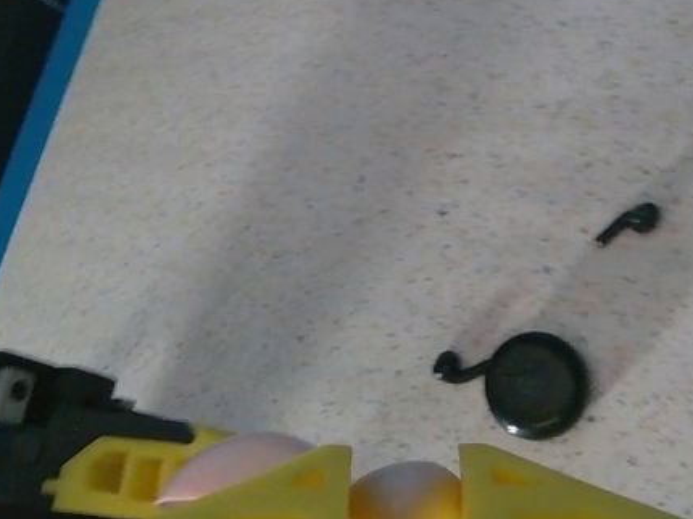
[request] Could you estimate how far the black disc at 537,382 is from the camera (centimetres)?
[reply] 28 centimetres
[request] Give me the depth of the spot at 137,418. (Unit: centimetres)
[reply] 18 centimetres
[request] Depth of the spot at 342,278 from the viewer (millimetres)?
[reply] 383 millimetres
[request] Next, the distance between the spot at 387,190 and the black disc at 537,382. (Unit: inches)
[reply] 6 inches
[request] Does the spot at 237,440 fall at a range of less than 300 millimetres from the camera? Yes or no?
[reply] yes
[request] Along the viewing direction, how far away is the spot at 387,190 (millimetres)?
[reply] 382 millimetres
